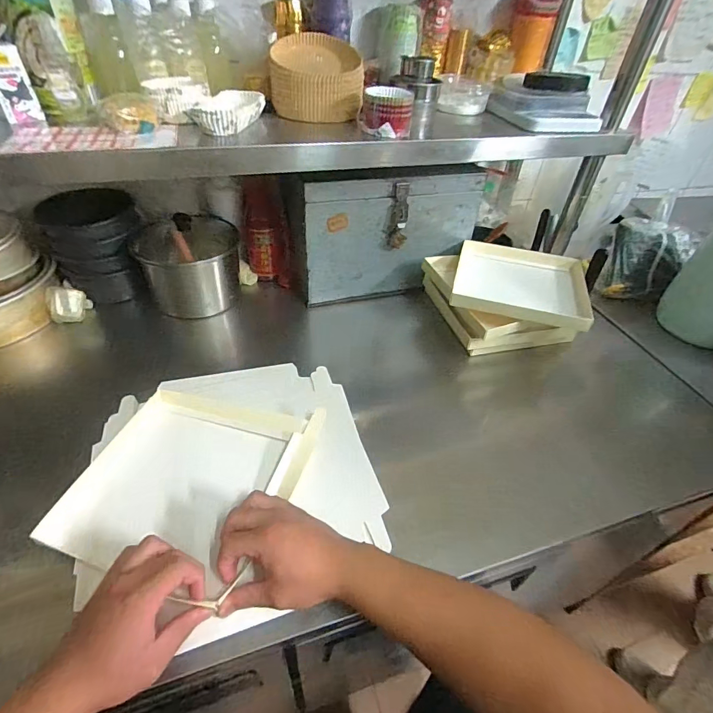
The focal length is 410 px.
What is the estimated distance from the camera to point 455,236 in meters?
0.823

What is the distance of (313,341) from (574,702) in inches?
32.19

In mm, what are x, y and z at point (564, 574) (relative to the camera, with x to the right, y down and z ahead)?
(570, 598, 1118)

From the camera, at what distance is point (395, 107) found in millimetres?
600

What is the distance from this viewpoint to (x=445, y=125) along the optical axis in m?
0.784

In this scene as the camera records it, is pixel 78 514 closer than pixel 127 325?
Yes

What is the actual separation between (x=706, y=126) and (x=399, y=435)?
1.199 m

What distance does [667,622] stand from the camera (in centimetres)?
108.4

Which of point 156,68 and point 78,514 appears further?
point 156,68

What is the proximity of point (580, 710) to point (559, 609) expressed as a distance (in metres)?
1.069

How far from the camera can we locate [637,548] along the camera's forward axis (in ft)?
3.092

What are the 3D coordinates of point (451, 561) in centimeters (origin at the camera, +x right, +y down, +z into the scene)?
(23.8, 51.4, 102.4)

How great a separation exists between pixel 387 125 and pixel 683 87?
95.4 cm

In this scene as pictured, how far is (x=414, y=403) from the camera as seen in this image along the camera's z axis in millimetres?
1050

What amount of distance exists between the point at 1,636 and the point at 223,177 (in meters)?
1.464

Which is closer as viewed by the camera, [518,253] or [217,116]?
[217,116]

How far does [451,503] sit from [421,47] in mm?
1005

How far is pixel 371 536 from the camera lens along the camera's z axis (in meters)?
0.479

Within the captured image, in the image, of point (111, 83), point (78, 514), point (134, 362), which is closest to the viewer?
point (78, 514)

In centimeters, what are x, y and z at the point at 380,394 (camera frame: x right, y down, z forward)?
(6.2, 9.9, 106.5)

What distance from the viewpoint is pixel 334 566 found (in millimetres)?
401

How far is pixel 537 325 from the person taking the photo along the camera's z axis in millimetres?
690

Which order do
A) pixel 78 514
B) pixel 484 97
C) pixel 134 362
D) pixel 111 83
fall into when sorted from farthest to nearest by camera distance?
pixel 134 362 > pixel 484 97 > pixel 111 83 > pixel 78 514
